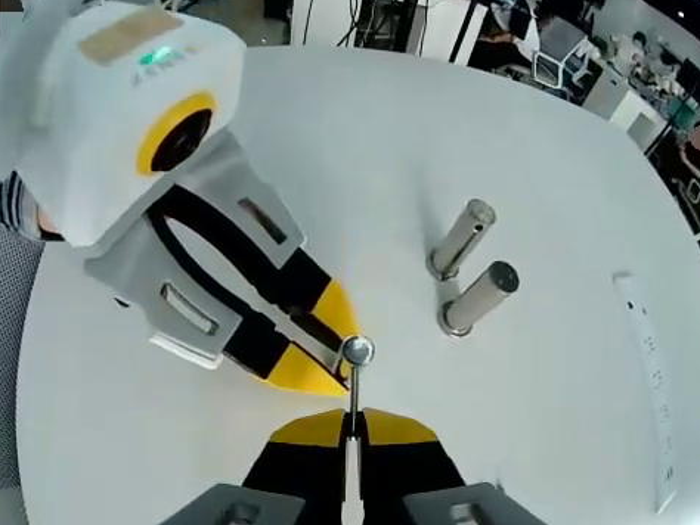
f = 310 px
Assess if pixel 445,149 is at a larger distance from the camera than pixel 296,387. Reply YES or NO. YES.
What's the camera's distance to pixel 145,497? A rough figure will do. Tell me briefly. Pixel 145,497 is at a depth of 110 mm.
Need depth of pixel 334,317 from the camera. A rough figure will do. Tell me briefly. The z-distance from the camera to pixel 334,317 is 141 mm.
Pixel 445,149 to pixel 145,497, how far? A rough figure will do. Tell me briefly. The straight-line distance between pixel 445,149 and pixel 145,497 is 380 mm.
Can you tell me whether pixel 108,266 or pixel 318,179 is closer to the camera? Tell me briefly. Checking pixel 108,266 against pixel 318,179, the one with less depth is pixel 108,266.
